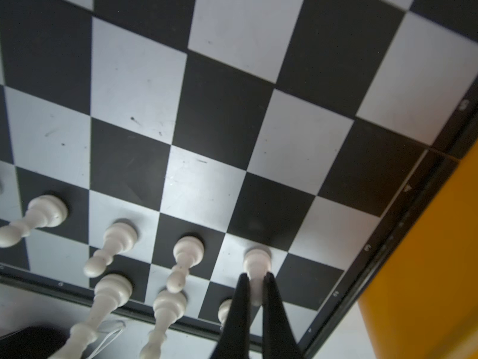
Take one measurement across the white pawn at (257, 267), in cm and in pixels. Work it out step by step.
True size ≈ 2.9 cm
Edges: (257, 245), (257, 306)
Apparent size = 306 - 245 = 61 px
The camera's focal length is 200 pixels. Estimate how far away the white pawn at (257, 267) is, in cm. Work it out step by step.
Depth = focal length * true size / apparent size = 200 * 2.9 / 61 = 9.5 cm
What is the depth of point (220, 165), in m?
0.093
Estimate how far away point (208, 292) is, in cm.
12.4
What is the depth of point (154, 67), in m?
0.079
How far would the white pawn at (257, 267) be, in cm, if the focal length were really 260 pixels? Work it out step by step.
Depth = focal length * true size / apparent size = 260 * 2.9 / 61 = 12.4 cm
